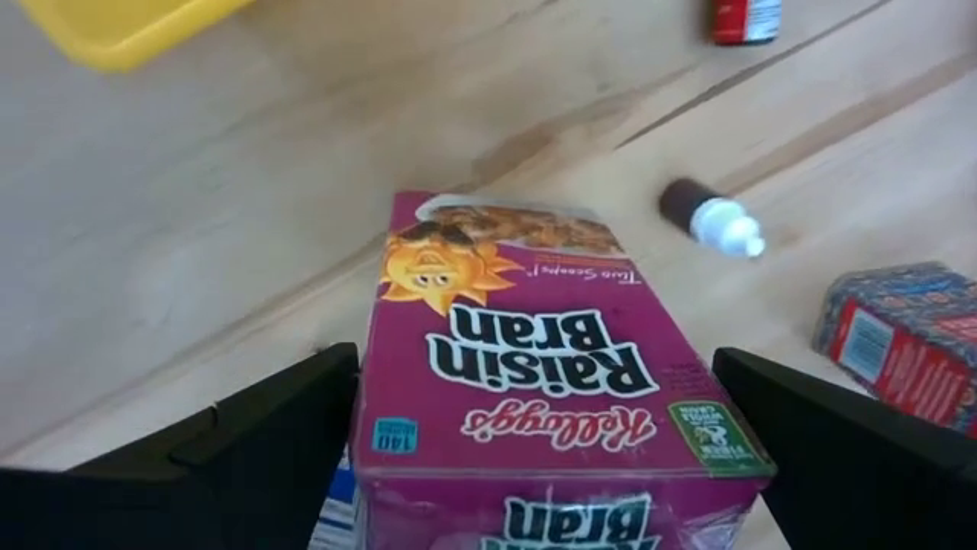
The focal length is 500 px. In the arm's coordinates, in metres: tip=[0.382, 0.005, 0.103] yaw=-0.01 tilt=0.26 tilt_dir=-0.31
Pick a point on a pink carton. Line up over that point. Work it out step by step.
Pink carton: at (538, 401)
Spot straight below the gripper: (538, 366)
Offset right in the picture ≈ -0.008 m
Offset up in the picture ≈ 0.010 m, after correcting for the viewing angle (in raw pixels, the point is below the landing spot)
Picture right, in the arm's axes = (cos(yaw), sin(yaw)) = (cos(-0.01), sin(-0.01)) = (1.000, -0.010)
Picture up, in the arm's axes = (-sin(yaw), cos(yaw)) = (0.010, 1.000)
Move = offset right × picture right + offset up × picture up = -0.008 × (1.000, -0.010) + 0.010 × (0.010, 1.000) = (-0.008, 0.010) m
Target = tip + move = (0.382, 0.005) + (-0.008, 0.010) = (0.374, 0.015) m
Length of the move = √((-0.008)² + 0.010²) = 0.013 m
Lined up already (within 0.02 m)? 0.013 < 0.02, so yes
